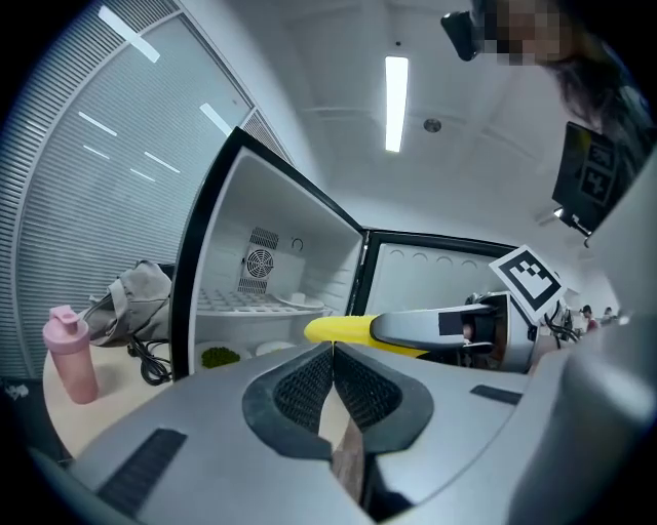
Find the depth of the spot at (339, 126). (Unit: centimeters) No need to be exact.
205 centimeters
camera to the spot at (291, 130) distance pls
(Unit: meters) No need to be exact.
1.59 meters
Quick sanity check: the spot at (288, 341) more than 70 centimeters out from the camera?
no
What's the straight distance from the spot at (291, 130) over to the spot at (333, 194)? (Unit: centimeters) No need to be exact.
153 centimeters
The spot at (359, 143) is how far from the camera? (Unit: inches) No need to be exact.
91 inches
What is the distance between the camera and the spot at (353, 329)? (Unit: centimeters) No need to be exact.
15 centimeters
